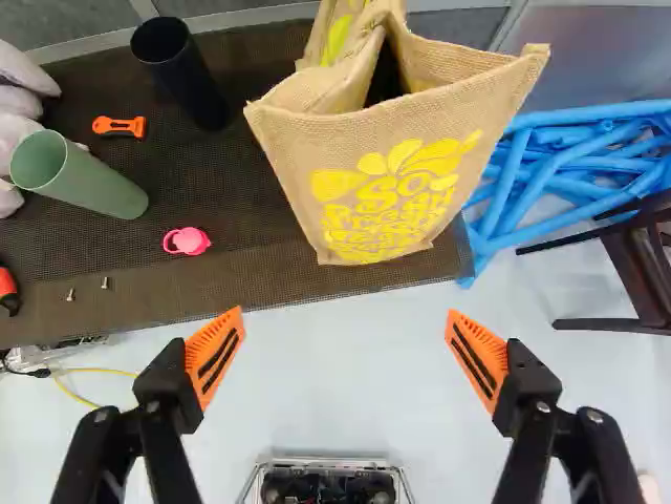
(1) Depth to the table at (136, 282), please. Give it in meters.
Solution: I'd estimate 0.460 meters.
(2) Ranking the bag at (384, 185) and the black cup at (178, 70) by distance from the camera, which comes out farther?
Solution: Looks like the black cup.
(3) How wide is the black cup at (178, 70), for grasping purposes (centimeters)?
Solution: That'd be about 7.6 centimeters.
